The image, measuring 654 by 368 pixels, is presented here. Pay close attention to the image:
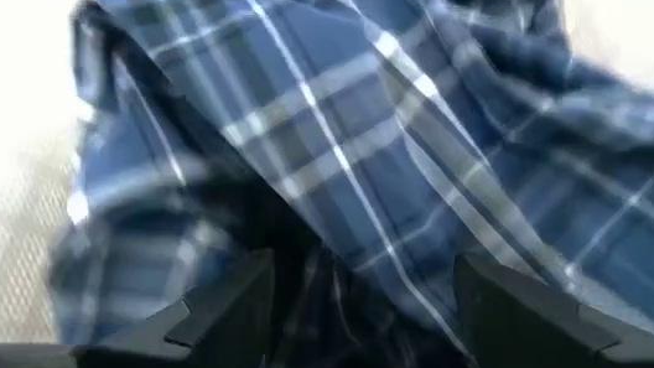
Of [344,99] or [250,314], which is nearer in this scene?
[250,314]

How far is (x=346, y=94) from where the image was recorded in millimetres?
122

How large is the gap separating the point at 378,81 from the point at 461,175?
0.129 ft

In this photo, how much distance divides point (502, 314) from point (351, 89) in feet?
0.247

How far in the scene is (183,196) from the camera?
0.369 ft

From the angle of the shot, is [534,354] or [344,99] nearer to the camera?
[534,354]

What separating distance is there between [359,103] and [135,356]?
0.317 ft

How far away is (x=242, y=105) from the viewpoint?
116 mm

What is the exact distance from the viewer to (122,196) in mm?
105

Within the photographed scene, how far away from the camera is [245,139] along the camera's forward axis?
4.49 inches

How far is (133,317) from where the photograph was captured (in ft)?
0.338

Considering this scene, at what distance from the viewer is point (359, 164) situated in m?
0.119

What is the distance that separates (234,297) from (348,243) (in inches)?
1.90

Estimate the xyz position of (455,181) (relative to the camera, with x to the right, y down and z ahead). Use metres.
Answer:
(0.040, -0.001, 0.126)

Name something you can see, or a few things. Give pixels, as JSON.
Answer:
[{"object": "plaid shirt", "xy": [349, 279]}]

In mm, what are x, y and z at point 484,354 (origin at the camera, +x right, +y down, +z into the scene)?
(35, 37, 86)

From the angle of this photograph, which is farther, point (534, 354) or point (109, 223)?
point (109, 223)

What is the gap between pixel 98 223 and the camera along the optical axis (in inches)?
4.08
